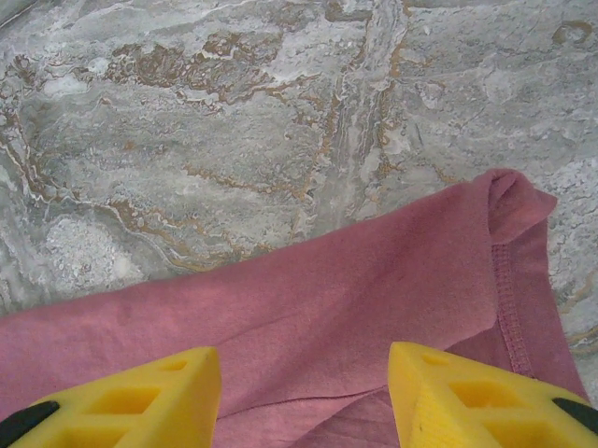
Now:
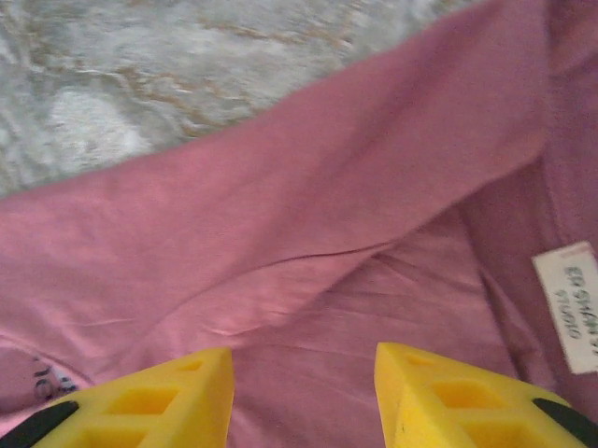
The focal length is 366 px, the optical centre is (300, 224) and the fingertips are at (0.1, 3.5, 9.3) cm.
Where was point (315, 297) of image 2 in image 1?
[315, 426]
